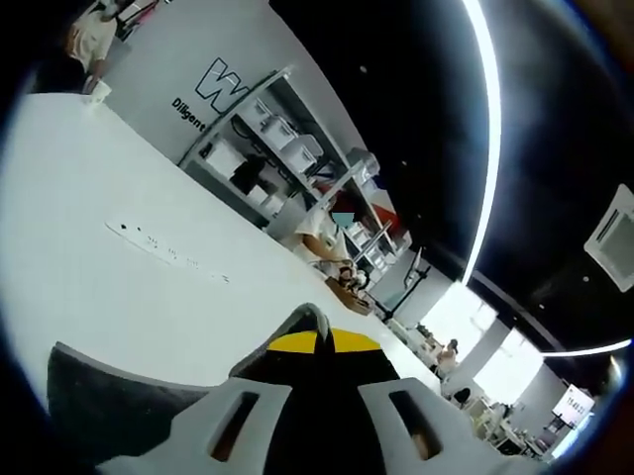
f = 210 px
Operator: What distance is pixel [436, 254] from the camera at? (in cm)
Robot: 487.7 centimeters
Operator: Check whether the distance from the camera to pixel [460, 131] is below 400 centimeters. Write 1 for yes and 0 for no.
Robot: 1
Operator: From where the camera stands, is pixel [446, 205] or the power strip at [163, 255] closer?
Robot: The power strip at [163, 255]
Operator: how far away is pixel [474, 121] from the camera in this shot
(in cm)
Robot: 146.3 centimeters
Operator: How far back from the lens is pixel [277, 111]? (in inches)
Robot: 84.3 inches
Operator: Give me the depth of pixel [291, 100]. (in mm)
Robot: 1899 millimeters
